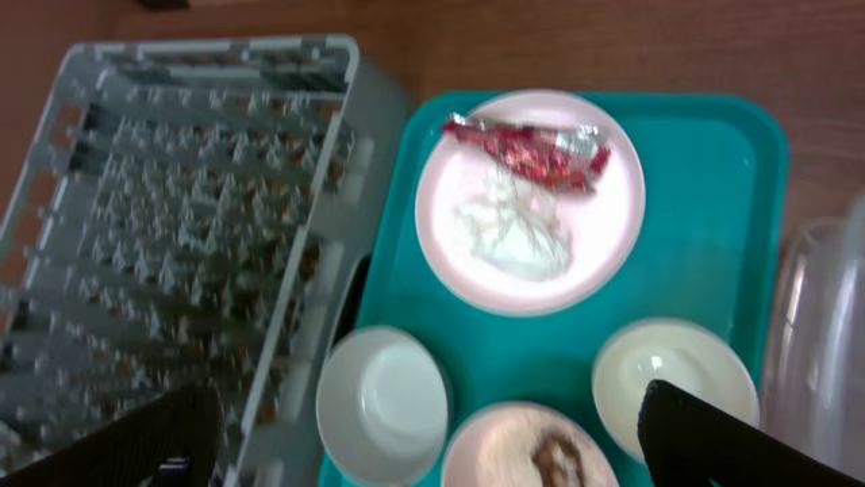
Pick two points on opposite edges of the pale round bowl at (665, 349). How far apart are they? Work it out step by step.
Actual size ≈ 7.6 cm
Opposite edges: (596, 406), (738, 359)
Apparent size = √((738 − 596)² + (406 − 359)²) = 150 px
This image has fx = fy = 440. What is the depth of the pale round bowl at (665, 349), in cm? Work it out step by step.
Depth = focal length × actual size ÷ apparent size = 440 × 7.6 ÷ 150 = 22.3 cm
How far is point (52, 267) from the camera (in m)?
0.592
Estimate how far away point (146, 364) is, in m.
0.513
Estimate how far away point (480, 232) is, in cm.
37.6
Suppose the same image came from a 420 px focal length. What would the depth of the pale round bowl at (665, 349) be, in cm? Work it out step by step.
Depth = focal length × actual size ÷ apparent size = 420 × 7.6 ÷ 150 = 21.3 cm
